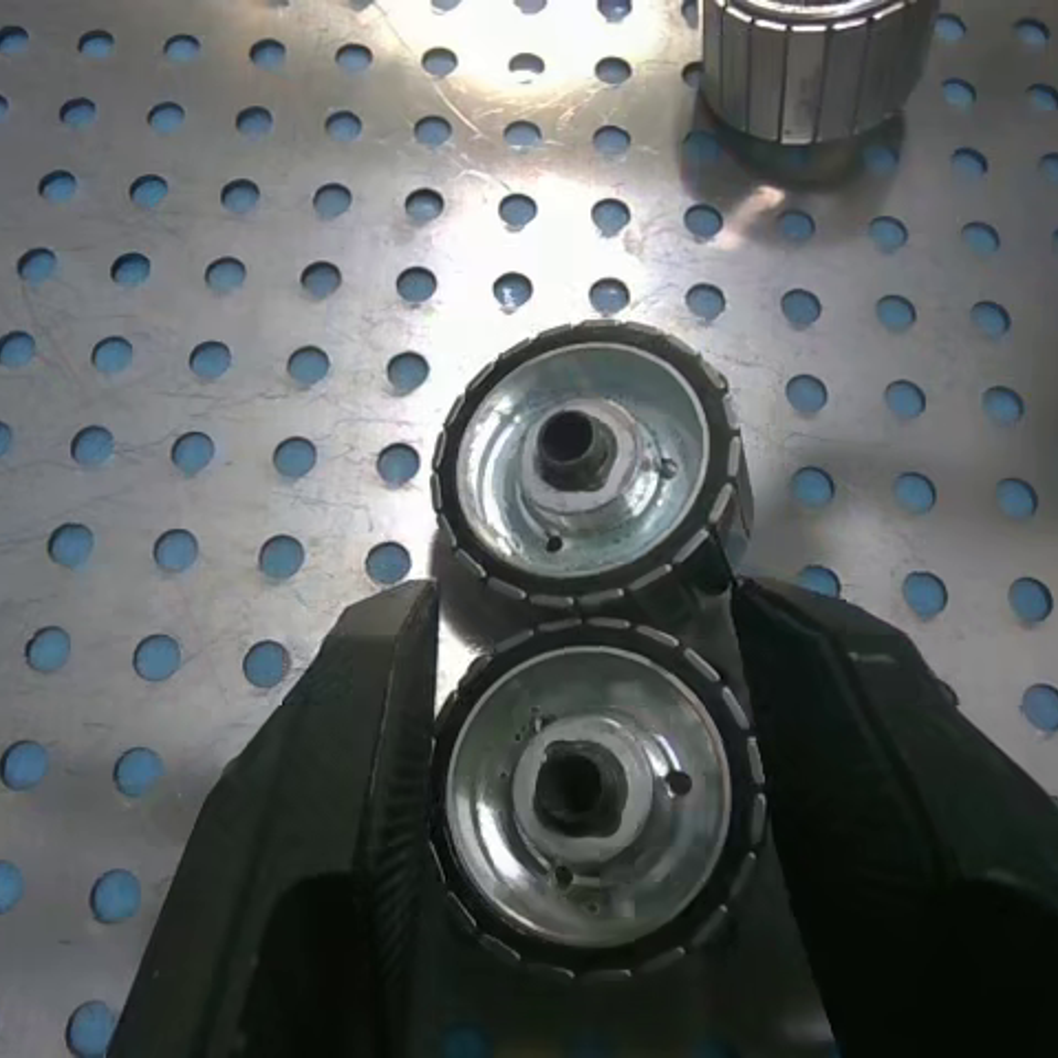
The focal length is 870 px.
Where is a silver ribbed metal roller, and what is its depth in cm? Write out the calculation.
Location: (799, 71)
Endpoints: (704, 72), (920, 72)
Apparent span = 920 − 704 = 216 px
Actual span ≈ 3.4 cm
Depth = focal length × actual span / apparent span = 870 × 3.4 / 216 = 13.7 cm
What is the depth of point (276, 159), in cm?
14.9
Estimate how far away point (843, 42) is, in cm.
12.8
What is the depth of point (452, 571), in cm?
12.4
